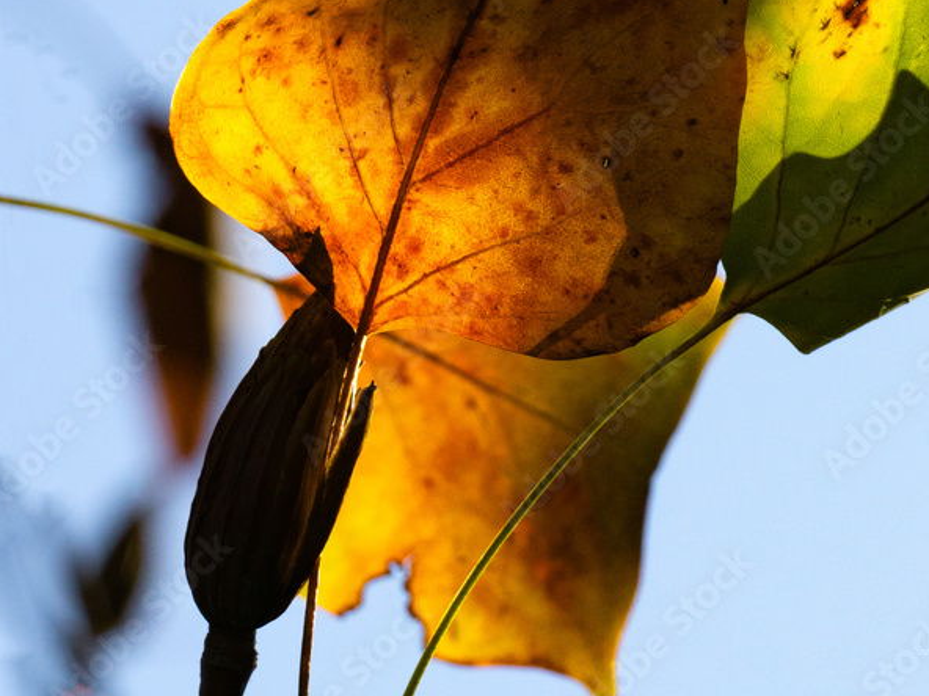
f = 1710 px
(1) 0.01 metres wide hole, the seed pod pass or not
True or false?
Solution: false
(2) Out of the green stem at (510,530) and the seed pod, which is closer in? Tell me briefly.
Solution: The seed pod, it seems.
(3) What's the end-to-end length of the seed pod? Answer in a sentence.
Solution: I'd say 0.049 metres.
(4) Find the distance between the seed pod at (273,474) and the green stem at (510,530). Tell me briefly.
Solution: Close to 0.056 metres.
